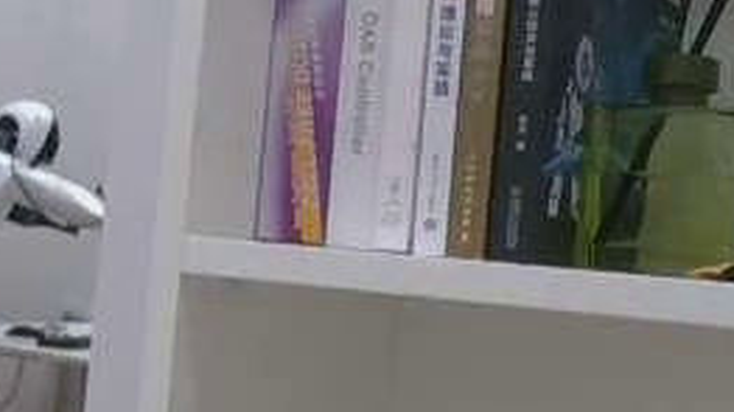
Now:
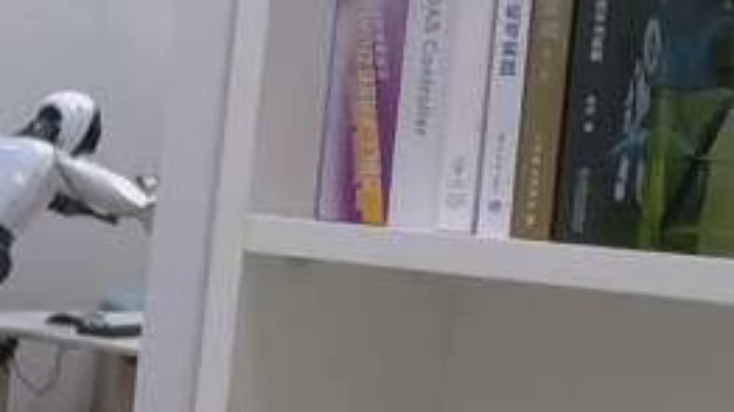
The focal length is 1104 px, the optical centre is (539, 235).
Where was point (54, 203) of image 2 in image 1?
[12, 214]
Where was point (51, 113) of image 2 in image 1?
[8, 123]
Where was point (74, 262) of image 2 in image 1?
[33, 273]
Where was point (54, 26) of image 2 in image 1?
[11, 35]
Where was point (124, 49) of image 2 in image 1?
[83, 57]
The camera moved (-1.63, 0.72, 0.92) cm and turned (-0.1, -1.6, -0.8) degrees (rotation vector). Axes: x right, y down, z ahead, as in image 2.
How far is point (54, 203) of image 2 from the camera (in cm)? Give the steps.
In image 1: (12, 214)
Lens distortion: small
With the camera's turn undone = (12, 214) rotated by (0.1, 1.6, 0.8) degrees = (50, 205)
Disparity in x = 50 − 54 = -4 px, too small to triangulate
Depth by eye ≈ 299.1 cm
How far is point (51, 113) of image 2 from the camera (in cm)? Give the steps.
In image 1: (8, 123)
Lens distortion: small
With the camera's turn undone = (8, 123) rotated by (0.1, 1.6, 0.8) degrees = (47, 115)
Disparity in x = 47 − 51 = -4 px, too small to triangulate
Depth by eye ≈ 300.5 cm
